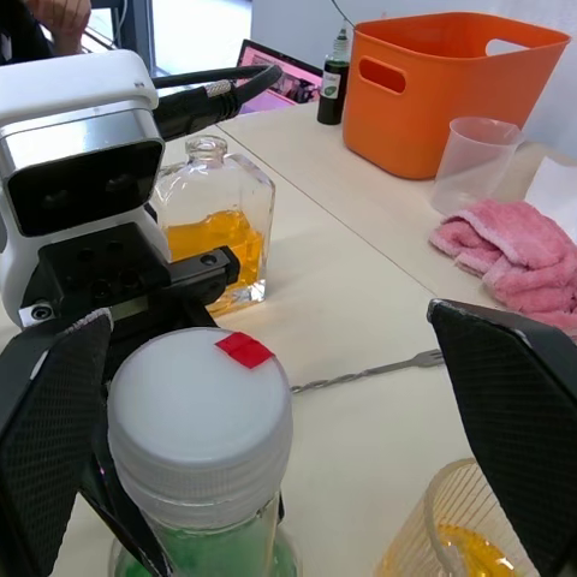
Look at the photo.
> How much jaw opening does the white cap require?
3.6cm.
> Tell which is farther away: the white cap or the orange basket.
The orange basket.
